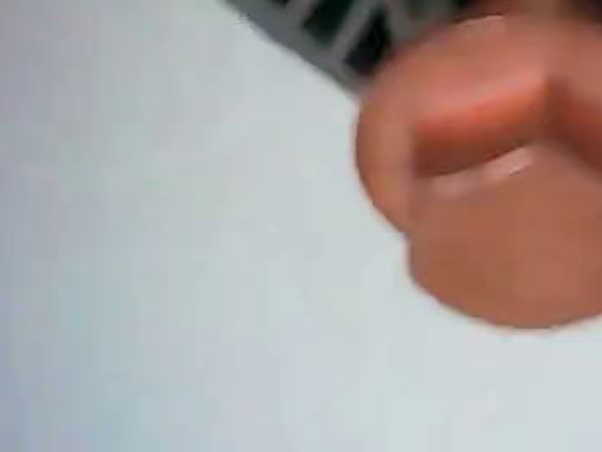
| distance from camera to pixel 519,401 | 29.8 cm |
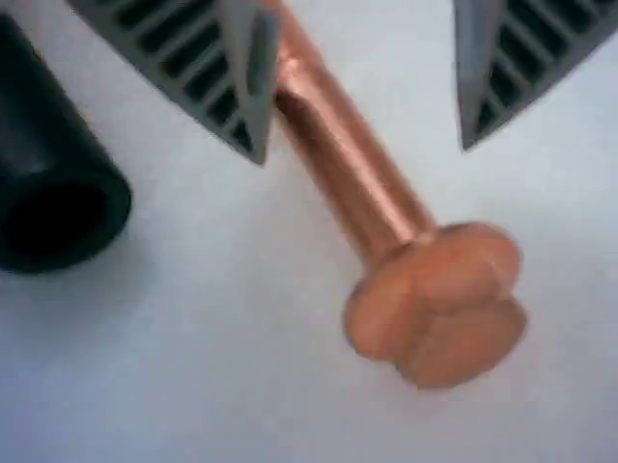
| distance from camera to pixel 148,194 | 15.2 cm |
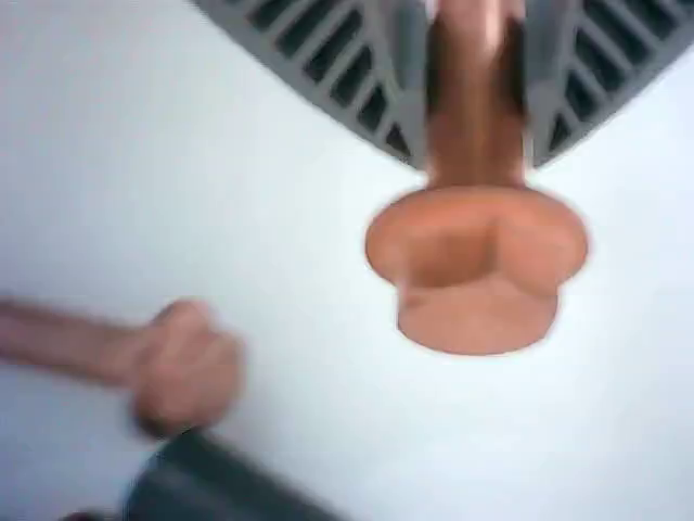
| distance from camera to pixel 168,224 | 19.3 cm |
